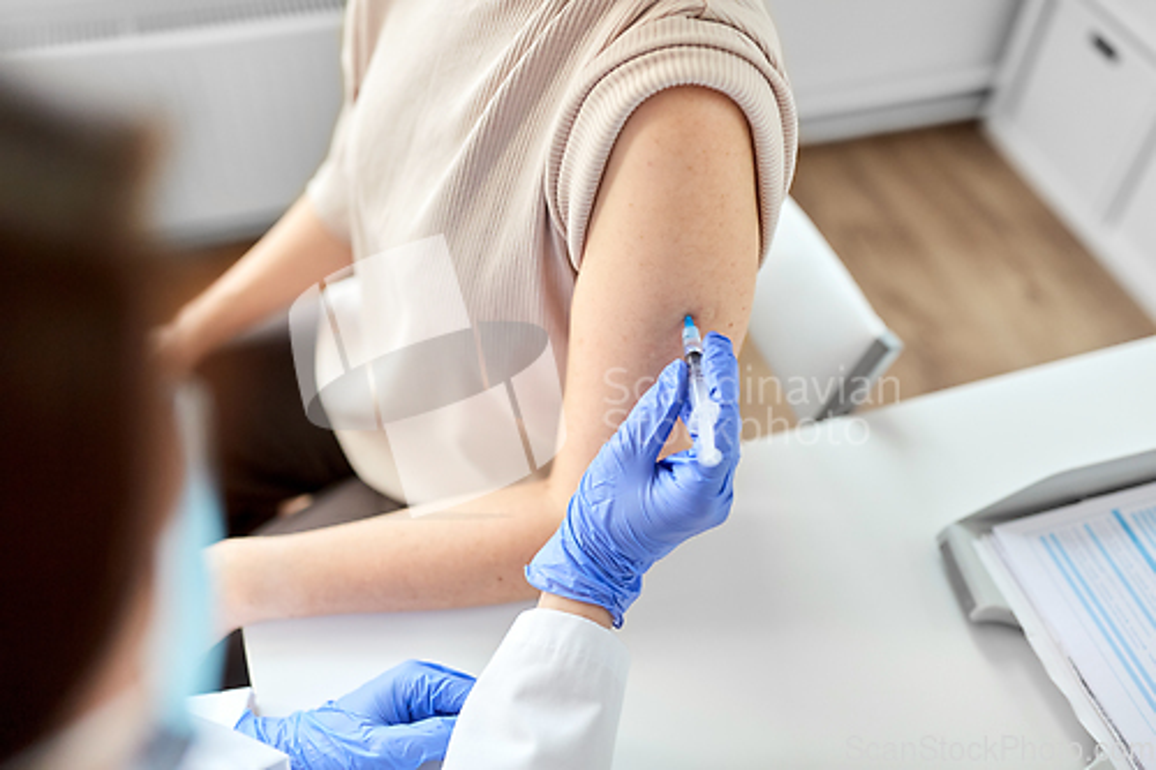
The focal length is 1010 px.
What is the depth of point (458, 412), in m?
0.785
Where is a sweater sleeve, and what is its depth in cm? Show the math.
Location: (653, 75)
Opposite edges: (549, 160), (780, 68)
Span in the image = √((780 − 549)² + (160 − 68)²) = 249 px
True span ≈ 14.8 cm
Distance from the camera = focal length × true span / span in the image = 1010 × 14.8 / 249 = 60.0 cm
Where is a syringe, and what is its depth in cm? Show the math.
Location: (699, 396)
Opposite edges: (687, 317), (710, 465)
Span in the image = √((710 − 687)² + (465 − 317)²) = 150 px
True span ≈ 9.0 cm
Distance from the camera = focal length × true span / span in the image = 1010 × 9.0 / 150 = 60.6 cm
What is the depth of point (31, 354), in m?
0.345
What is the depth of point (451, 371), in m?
0.775
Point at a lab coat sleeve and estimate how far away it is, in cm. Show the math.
Location: (544, 699)
Opposite edges: (445, 768), (616, 637)
Span in the image = √((616 − 445)² + (768 − 637)²) = 215 px
True span ≈ 13.2 cm
Distance from the camera = focal length × true span / span in the image = 1010 × 13.2 / 215 = 62.0 cm
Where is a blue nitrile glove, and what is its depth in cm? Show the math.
Location: (643, 493)
Opposite edges: (569, 597), (734, 352)
Span in the image = √((734 − 569)² + (597 − 352)²) = 295 px
True span ≈ 18.6 cm
Distance from the camera = focal length × true span / span in the image = 1010 × 18.6 / 295 = 63.7 cm
